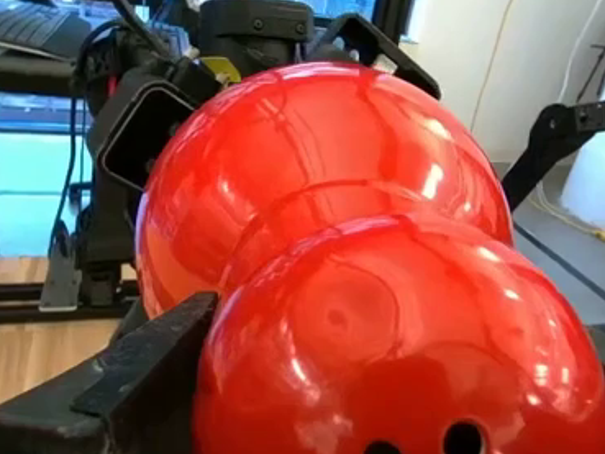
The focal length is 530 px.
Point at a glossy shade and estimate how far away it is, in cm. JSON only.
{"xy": [400, 351], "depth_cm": 6.6}
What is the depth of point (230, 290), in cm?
11.1
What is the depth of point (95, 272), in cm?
76.2
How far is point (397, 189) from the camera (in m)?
0.118
